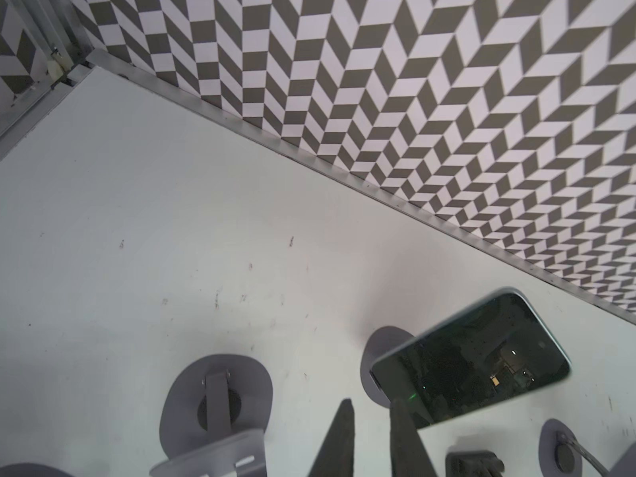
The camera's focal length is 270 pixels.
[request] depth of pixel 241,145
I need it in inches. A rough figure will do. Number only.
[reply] 14
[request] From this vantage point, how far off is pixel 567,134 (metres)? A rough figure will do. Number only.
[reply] 0.25
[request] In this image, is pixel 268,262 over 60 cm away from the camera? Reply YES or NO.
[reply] NO
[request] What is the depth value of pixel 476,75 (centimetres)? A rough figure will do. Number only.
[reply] 24
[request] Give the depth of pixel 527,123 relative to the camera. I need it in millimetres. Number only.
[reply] 259
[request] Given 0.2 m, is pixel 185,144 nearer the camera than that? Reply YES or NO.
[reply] NO
